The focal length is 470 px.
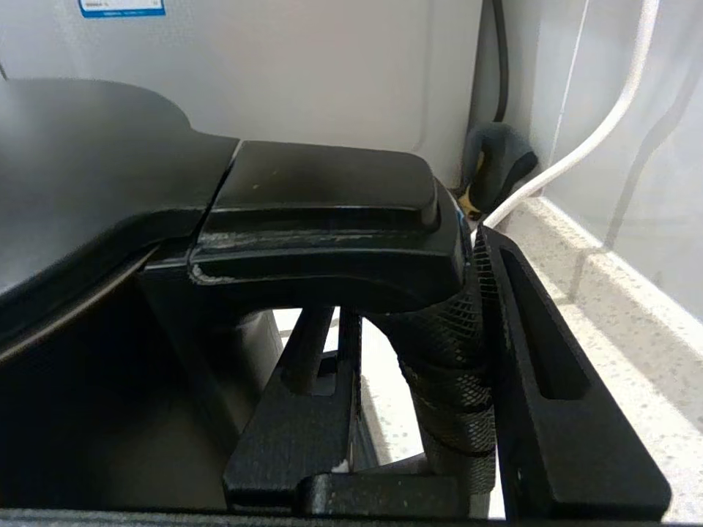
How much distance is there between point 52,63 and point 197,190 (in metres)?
0.280

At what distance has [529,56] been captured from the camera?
35.5 centimetres

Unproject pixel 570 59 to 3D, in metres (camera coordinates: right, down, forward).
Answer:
(0.153, -0.142, 0.317)

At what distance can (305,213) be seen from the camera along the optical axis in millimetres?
78

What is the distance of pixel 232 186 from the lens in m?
0.085

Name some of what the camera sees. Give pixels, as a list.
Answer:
- white cable (572, 160)

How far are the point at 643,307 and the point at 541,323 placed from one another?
22.4 cm

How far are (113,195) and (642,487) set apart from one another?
0.095 meters

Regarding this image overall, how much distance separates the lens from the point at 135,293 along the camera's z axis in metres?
0.082

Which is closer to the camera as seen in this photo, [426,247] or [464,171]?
[426,247]

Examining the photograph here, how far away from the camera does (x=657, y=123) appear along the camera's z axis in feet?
0.848

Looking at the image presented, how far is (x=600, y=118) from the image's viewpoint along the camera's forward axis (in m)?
0.300

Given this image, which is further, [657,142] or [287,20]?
[287,20]

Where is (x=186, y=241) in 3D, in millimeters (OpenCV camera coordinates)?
(-28, -4, 81)

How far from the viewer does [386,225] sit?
3.08 inches

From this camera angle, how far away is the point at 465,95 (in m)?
0.375

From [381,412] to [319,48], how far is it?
0.799 ft

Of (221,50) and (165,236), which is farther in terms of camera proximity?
(221,50)
